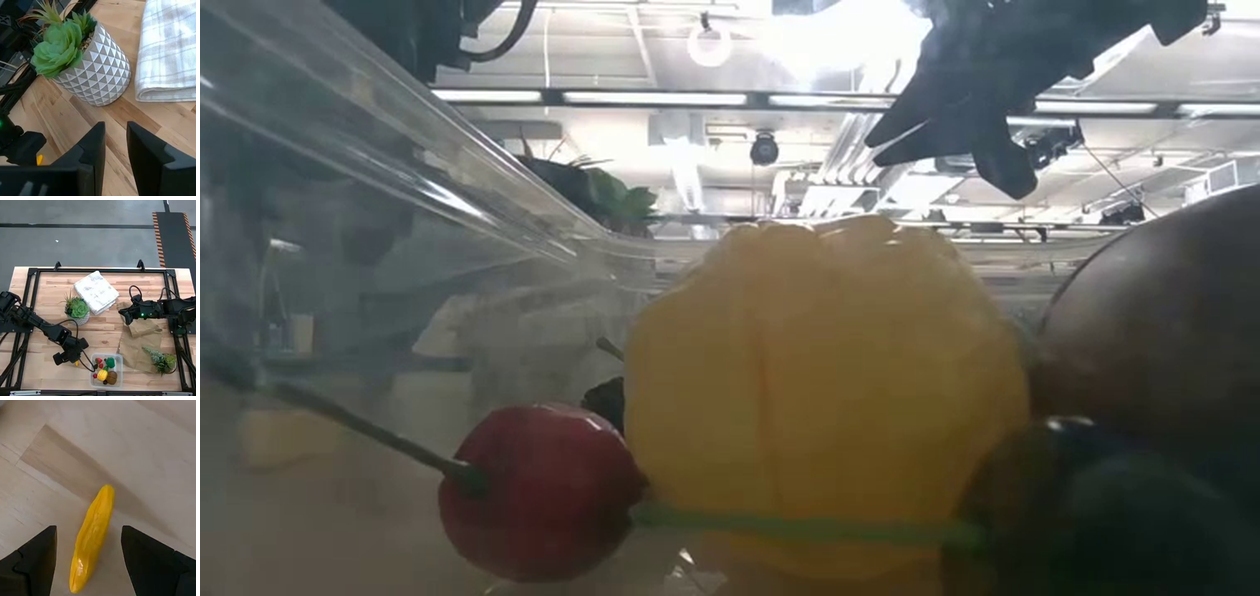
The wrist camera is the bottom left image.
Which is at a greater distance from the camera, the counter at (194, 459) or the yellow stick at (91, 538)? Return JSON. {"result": "counter"}
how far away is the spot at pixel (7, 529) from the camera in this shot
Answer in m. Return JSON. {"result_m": 0.120}
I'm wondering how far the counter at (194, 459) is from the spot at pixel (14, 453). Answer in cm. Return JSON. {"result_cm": 12.6}
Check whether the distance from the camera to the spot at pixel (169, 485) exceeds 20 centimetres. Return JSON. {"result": false}
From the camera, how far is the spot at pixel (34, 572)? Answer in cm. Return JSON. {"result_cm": 6.1}
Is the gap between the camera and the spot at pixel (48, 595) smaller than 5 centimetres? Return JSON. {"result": false}
